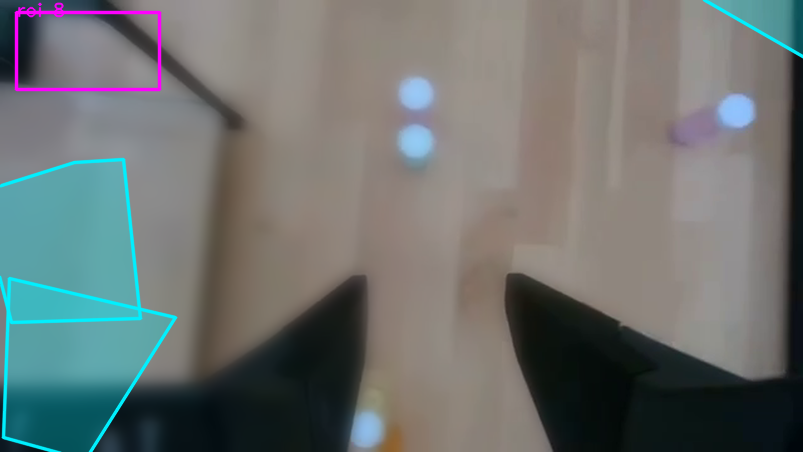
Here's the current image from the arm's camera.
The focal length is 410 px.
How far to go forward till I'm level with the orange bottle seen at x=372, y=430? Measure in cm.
13.2
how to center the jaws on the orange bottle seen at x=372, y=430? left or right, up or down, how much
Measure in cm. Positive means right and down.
(-3.0, 19.4)
